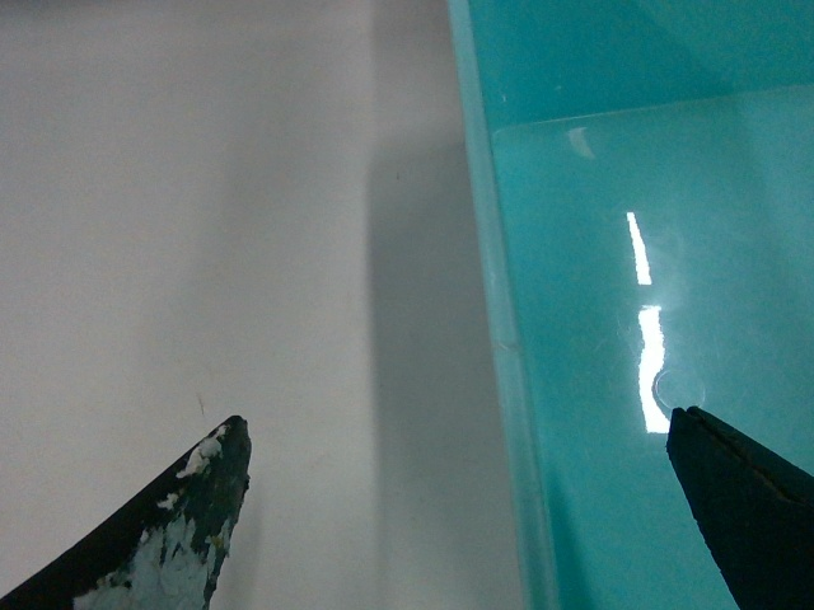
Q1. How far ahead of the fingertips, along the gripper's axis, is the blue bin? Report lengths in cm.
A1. 13.4

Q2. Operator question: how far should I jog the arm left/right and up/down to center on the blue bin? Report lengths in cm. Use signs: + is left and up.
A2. (-7.9, +3.1)

